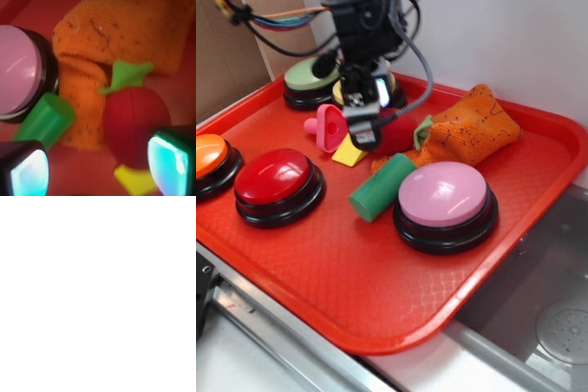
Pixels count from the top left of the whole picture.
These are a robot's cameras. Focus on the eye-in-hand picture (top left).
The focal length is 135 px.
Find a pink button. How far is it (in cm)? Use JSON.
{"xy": [4, 69], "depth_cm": 9.2}
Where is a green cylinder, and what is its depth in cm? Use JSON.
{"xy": [44, 122], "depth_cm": 8.7}
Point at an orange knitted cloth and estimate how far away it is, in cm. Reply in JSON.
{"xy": [126, 37], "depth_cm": 8.6}
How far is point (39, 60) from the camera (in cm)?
9.5
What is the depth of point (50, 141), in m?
0.093
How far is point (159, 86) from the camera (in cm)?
11.6
